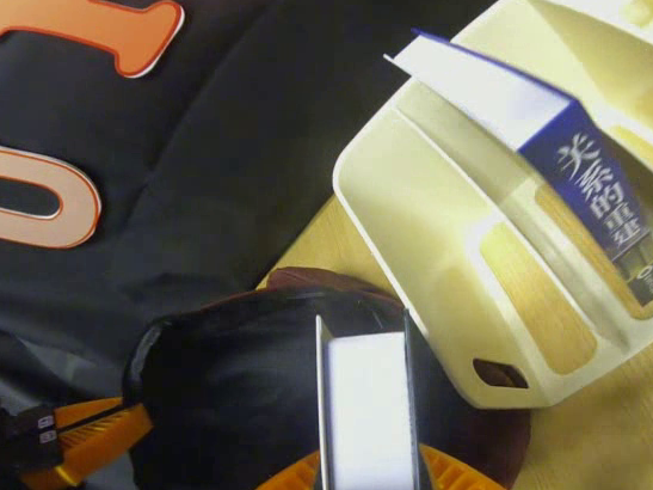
[request] How far are pixel (105, 232) and pixel (190, 204) from each other in inches?
[reply] Straight line: 6.1 inches.
[request] What's the z-distance of pixel (498, 318) from the camera in inches?
[reply] I'd estimate 13.0 inches.
[request] Please determine how far apart pixel (321, 123) and pixel (382, 371) are. Use inches.
[reply] Approximately 18.9 inches.
[request] Find the depth of pixel (321, 123). Use inches.
[reply] It's roughly 21.1 inches from the lens.
